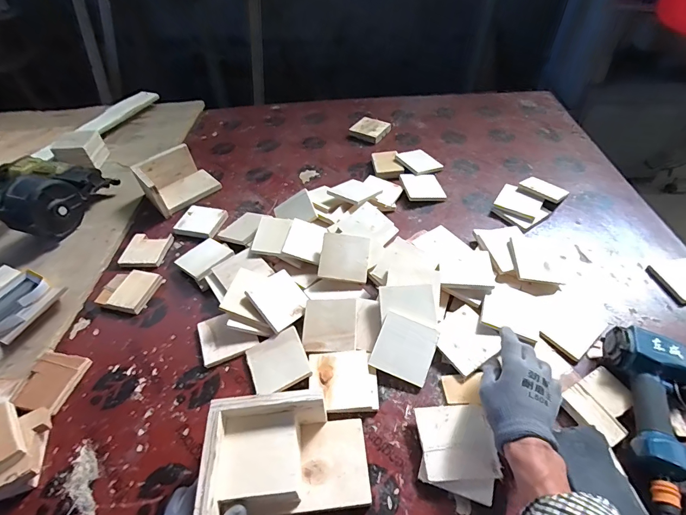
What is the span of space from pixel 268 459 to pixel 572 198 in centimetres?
81.1

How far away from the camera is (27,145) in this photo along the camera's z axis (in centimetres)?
102.3

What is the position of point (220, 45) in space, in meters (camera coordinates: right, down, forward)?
(-0.579, -1.003, 1.782)

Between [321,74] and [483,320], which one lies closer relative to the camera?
[483,320]

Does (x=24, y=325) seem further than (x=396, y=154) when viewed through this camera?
No

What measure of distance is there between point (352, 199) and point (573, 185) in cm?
51.9

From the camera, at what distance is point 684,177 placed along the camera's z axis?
1.669m

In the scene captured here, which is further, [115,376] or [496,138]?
[496,138]

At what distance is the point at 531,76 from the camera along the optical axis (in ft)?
7.423

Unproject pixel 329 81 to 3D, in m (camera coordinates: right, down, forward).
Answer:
(-0.080, -1.023, 2.187)

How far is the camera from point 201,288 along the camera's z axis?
2.307 feet

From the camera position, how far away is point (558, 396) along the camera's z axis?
0.469m

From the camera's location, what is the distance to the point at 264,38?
198.4 centimetres

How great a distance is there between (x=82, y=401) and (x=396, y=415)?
1.555 feet

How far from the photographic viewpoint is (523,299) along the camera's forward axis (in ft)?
2.085

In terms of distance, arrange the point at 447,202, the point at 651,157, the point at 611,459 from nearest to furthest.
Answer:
the point at 611,459 → the point at 447,202 → the point at 651,157

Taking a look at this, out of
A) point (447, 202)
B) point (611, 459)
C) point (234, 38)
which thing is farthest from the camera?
point (234, 38)

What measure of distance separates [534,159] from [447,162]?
224mm

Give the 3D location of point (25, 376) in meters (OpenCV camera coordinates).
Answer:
(-0.491, 0.184, 0.582)

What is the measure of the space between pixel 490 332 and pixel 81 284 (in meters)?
0.740

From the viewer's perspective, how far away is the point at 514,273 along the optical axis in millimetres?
670

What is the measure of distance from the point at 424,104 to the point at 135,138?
33.92 inches

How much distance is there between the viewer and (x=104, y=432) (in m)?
0.538
